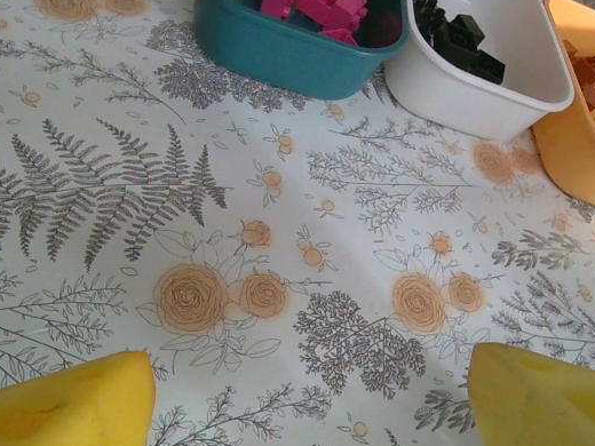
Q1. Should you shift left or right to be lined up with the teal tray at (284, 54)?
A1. left

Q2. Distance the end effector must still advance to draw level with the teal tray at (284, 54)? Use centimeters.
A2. 25.5 cm

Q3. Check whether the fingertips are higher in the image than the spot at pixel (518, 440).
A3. yes

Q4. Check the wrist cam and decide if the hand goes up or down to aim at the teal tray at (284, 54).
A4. up

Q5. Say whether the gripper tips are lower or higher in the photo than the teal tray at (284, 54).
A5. lower

